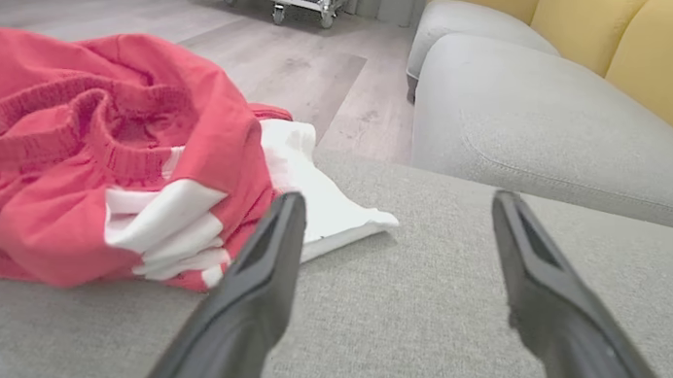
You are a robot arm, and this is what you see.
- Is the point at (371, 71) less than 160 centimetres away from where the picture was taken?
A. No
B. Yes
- A
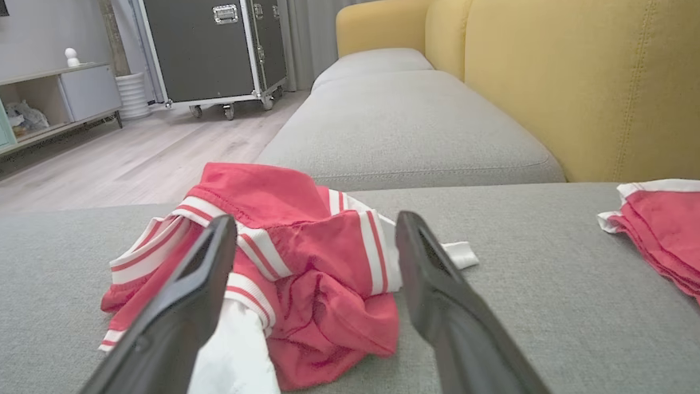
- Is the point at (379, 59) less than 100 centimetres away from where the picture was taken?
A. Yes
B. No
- B
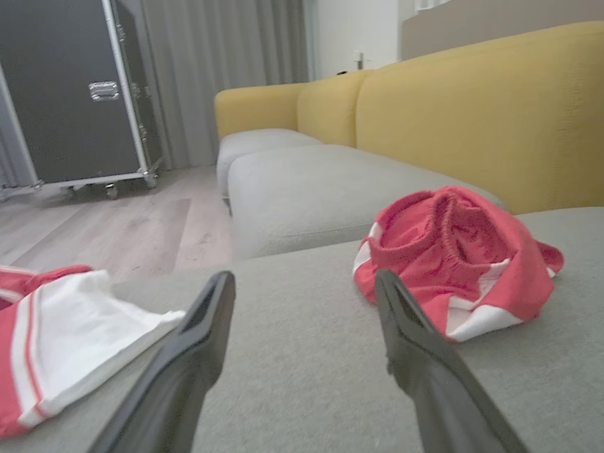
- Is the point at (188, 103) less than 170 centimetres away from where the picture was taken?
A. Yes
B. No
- B
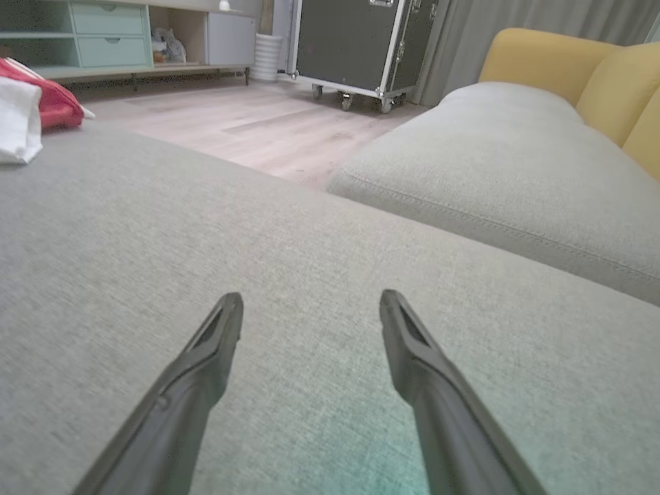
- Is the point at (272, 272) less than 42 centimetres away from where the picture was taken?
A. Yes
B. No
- A
